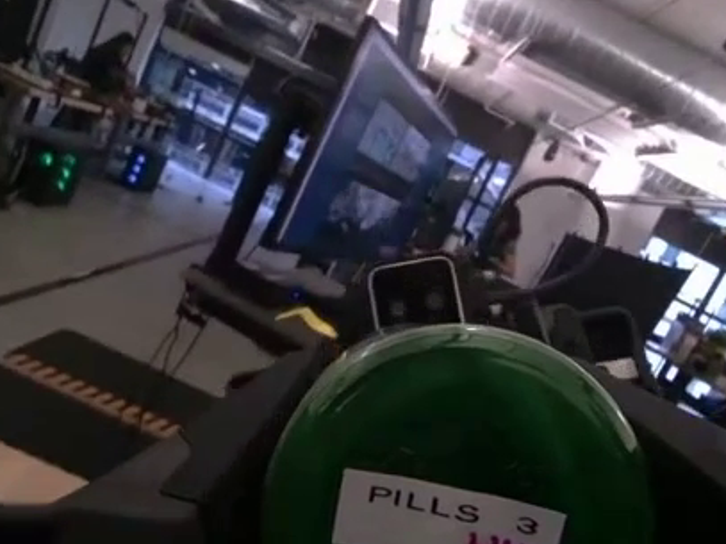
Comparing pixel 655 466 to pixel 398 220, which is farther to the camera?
pixel 398 220

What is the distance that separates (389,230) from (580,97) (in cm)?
358.7

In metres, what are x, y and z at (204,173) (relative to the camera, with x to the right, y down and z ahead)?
(-1.371, -0.847, 5.059)

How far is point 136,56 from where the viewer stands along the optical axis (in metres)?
5.001

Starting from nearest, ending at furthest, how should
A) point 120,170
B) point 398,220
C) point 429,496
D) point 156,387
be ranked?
1. point 429,496
2. point 398,220
3. point 156,387
4. point 120,170

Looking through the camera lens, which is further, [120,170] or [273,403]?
[120,170]

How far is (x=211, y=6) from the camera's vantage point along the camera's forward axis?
5000 mm

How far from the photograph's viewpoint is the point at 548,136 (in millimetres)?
4618

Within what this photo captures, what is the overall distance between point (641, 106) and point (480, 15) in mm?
1230

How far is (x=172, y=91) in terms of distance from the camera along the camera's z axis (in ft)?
16.528

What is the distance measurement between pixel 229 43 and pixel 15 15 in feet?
5.096

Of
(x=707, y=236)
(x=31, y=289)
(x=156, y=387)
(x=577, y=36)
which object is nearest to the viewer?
(x=156, y=387)

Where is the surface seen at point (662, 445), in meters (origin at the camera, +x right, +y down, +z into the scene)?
(0.038, 0.022, 0.070)

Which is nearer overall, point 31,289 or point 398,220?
point 398,220

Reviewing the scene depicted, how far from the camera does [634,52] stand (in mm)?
3408

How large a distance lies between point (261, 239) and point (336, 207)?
6.60 inches

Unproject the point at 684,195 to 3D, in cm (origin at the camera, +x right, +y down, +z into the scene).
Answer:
(246.4, -58.9, 435.7)

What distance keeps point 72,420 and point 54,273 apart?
1378mm

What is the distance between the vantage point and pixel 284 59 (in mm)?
4902

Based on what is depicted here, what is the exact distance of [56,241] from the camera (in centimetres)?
363.1

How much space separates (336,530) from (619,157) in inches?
194.65

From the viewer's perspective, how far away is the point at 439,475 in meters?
0.071

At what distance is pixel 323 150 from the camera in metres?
0.984
